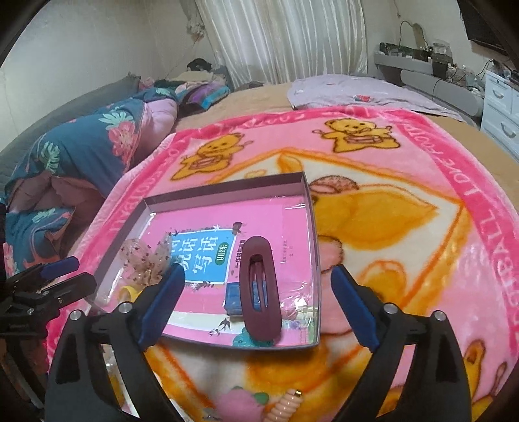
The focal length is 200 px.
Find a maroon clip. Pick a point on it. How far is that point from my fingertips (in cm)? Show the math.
Where the fingertips would meet: at (259, 268), depth ≈ 12.9 cm
Maroon clip: at (256, 264), depth ≈ 18.7 cm
Forward = object depth - fingertip depth = 18.7 - 12.9 = 5.8 cm
Right of the fingertips ≈ -0.2 cm
Down from the fingertips ≈ 1.3 cm
Distance = √(forward² + right² + down²) = √(5.8² + (-0.2)² + 1.3²) = 5.9 cm
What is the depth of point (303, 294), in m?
0.181
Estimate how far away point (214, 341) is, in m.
0.162
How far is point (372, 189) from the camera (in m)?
0.267
